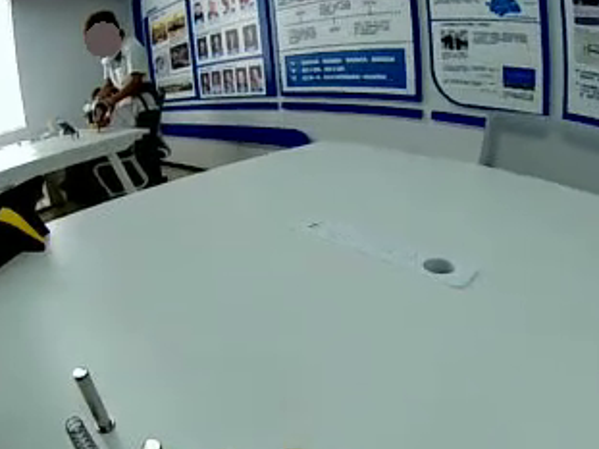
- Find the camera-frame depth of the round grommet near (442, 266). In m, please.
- 0.48 m.
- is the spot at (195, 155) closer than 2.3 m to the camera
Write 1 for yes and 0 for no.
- 0
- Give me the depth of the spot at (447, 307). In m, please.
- 0.40 m.
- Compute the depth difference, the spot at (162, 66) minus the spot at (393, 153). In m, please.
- 2.98 m.
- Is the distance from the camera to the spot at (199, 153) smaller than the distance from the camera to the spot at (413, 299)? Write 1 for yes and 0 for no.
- 0
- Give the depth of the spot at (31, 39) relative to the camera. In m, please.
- 3.43 m.
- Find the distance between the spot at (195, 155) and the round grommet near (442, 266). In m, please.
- 3.97 m.
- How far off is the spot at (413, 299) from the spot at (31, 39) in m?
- 4.79 m.
